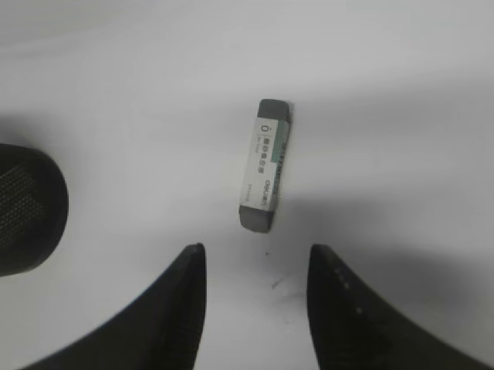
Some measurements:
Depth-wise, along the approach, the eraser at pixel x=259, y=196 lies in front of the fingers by 67 mm.
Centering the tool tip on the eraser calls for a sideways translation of 3 mm to the right.
